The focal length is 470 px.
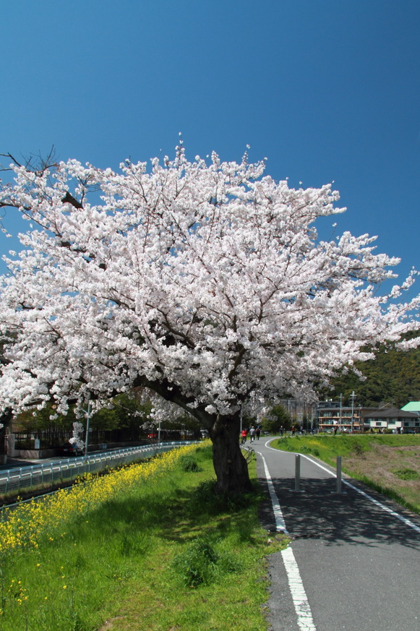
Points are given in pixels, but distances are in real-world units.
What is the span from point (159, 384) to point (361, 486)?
7.78m

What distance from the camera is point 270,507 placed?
10239 millimetres

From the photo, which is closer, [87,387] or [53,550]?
[53,550]

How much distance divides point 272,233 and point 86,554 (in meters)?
7.92

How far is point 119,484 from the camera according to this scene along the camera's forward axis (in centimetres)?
1485

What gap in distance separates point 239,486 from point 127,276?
5.95m

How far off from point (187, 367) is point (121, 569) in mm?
3675

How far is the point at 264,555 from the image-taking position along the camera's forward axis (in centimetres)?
681

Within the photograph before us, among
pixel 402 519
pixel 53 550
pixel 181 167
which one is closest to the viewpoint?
pixel 53 550

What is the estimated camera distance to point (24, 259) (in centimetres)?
1137

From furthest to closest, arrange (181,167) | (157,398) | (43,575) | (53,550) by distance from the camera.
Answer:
1. (157,398)
2. (181,167)
3. (53,550)
4. (43,575)

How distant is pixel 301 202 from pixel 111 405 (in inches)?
281

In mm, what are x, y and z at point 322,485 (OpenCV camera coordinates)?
(3486, 5240, 14437)

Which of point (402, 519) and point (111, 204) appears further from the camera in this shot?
point (111, 204)

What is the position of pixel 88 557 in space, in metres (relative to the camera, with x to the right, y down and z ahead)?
(-1.83, 3.65, 7.14)

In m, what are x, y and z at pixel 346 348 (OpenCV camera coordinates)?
(3.13, 0.76, 10.66)

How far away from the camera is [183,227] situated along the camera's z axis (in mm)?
11248

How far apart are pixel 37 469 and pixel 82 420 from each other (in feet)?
88.7

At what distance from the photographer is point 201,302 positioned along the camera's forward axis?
29.9 ft

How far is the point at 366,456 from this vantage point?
47281 millimetres

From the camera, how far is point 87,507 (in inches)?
456

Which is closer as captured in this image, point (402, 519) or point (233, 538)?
point (233, 538)

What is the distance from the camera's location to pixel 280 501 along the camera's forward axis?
36.2 ft
